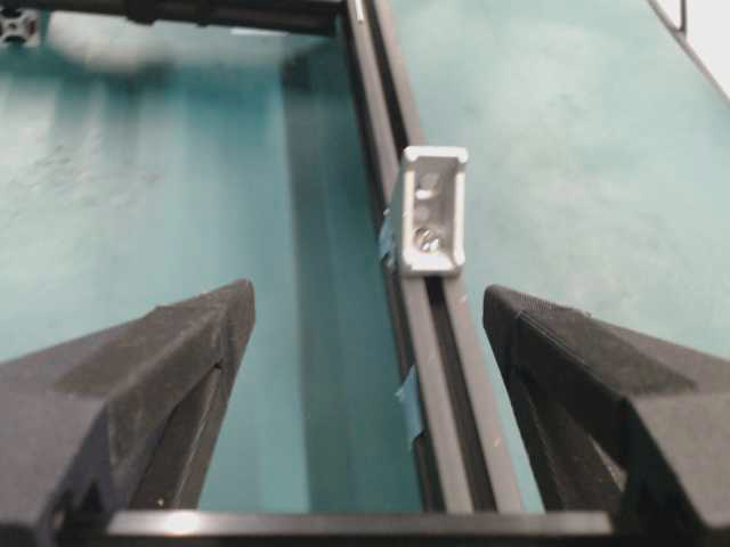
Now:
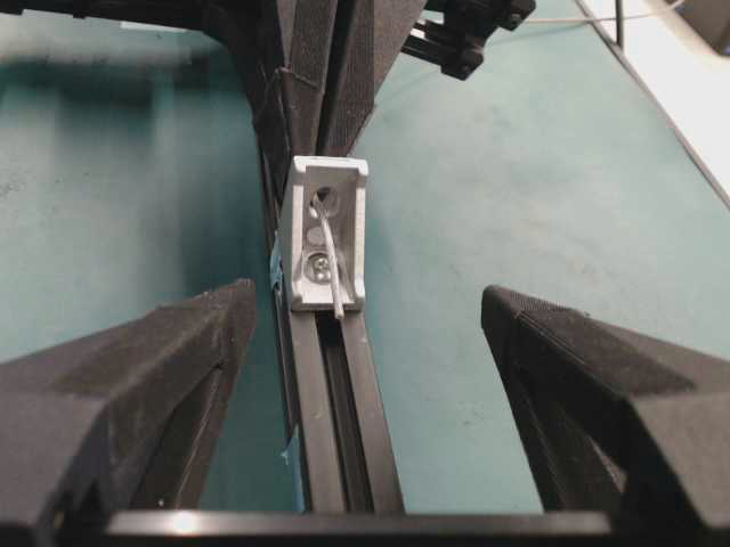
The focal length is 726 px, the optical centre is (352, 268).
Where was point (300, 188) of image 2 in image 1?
[410, 174]
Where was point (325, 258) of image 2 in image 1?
[430, 231]
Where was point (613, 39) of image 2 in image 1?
[676, 25]
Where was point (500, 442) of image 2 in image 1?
hidden
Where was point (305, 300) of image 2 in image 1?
[414, 267]
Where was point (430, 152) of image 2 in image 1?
[507, 138]
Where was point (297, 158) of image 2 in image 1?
[407, 149]
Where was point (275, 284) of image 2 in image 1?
[385, 254]
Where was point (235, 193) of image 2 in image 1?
[340, 178]
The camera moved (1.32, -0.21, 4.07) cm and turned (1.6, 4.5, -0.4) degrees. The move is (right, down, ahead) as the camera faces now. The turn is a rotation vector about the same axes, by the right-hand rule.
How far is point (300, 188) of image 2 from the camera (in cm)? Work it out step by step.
Match in image 1: (410, 174)
Lens distortion: small
Corrected for the turn = (410, 174) rotated by (-1.6, -4.5, 0.4) degrees = (353, 195)
Disparity in x = 353 − 300 = 53 px
Pixels from centre = 353 − 352 = 1 px
Depth = (focal length × move right − pixels from centre × move ahead) ÷ disparity = (726 × 1.32 − 1 × 4.07) ÷ 53 = (958.32 − 4.07) ÷ 53 = 954.25 ÷ 53 = 18.0 cm
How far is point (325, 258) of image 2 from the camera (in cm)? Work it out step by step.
Match in image 1: (430, 231)
Lens distortion: small
Corrected for the turn = (430, 231) rotated by (-1.6, -4.5, 0.4) degrees = (373, 252)
Disparity in x = 373 − 325 = 48 px
Pixels from centre = 373 − 352 = 21 px
Depth = (focal length × move right − pixels from centre × move ahead) ÷ disparity = (726 × 1.32 − 21 × 4.07) ÷ 48 = (958.32 − 85.47) ÷ 48 = 872.85 ÷ 48 = 18.2 cm
